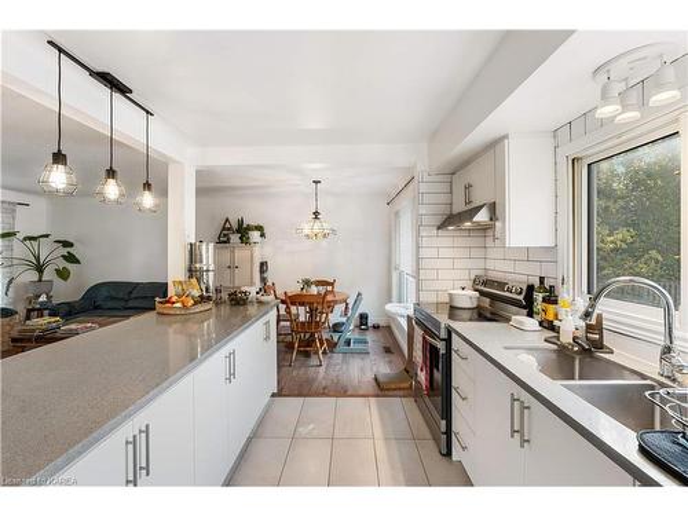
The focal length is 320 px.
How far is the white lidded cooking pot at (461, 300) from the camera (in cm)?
256.6
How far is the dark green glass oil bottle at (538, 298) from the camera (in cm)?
197.9
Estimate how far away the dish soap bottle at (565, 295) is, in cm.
168.3
